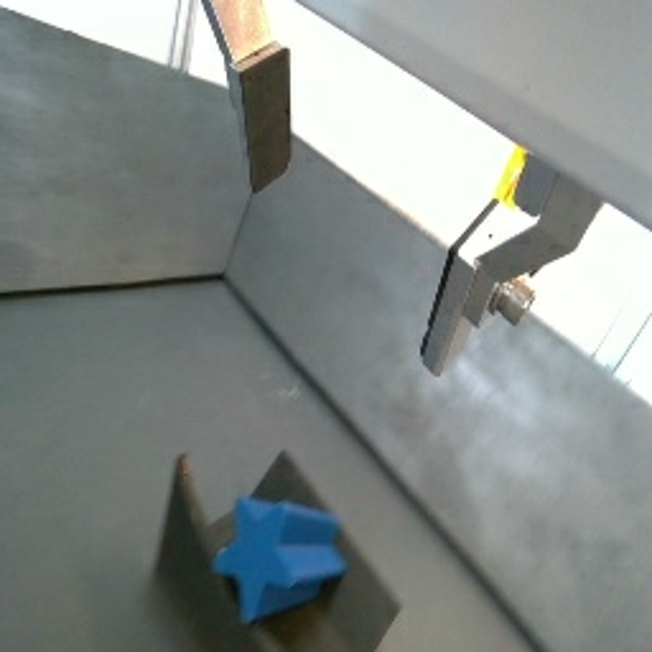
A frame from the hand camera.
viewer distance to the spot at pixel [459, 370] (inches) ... 17
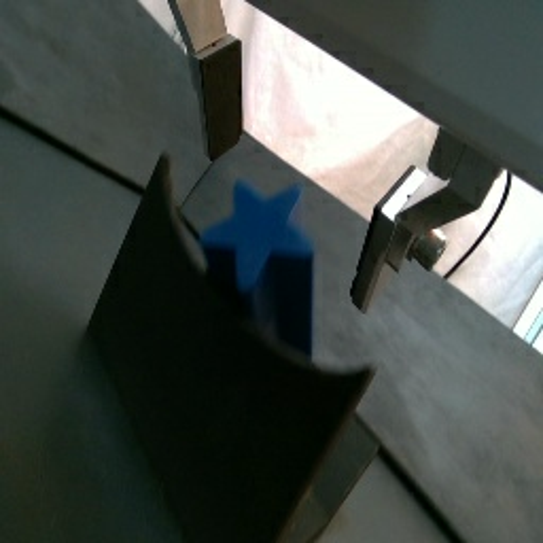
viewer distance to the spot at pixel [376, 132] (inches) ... 23
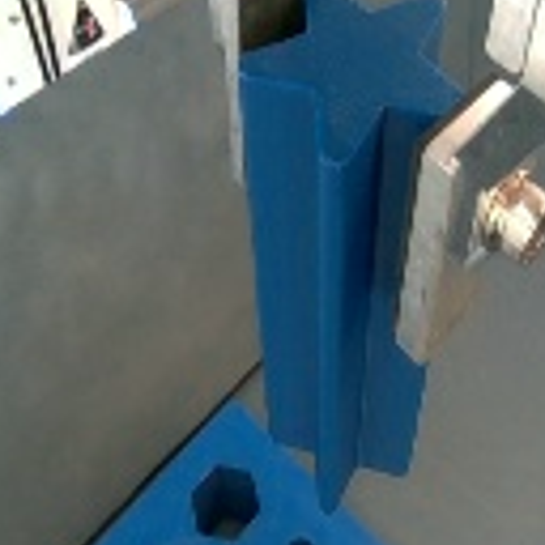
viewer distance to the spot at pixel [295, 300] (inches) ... 6
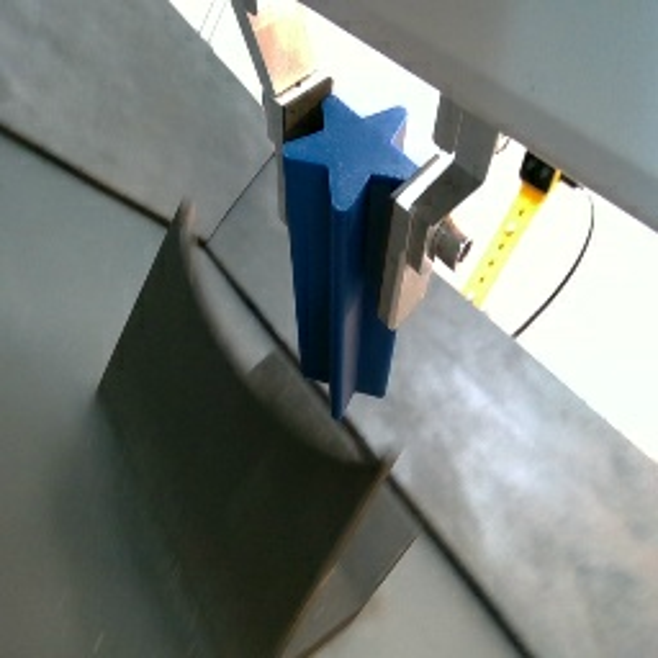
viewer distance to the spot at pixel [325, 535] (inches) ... 4
